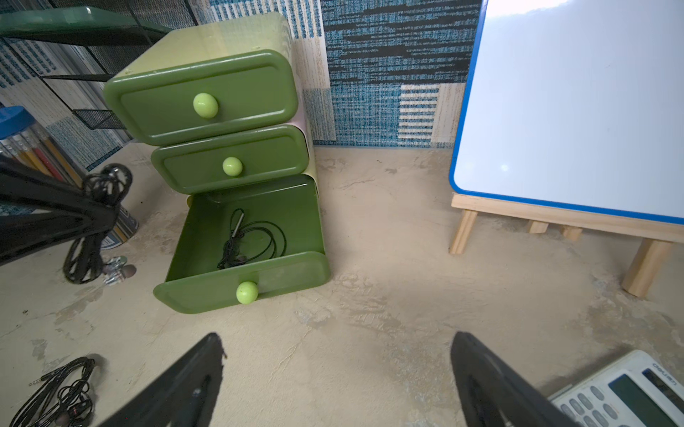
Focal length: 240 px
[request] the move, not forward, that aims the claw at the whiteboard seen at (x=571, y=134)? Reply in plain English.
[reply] Translate 220 mm right and 47 mm up.
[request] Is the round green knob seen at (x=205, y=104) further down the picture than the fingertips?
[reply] No.
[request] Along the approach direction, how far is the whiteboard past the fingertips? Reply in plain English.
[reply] Close to 175 mm.
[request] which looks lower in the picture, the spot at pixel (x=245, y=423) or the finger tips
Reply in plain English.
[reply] The spot at pixel (x=245, y=423) is lower in the picture.
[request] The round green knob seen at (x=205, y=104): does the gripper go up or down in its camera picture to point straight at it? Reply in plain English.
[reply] Up in the wrist-cam view.
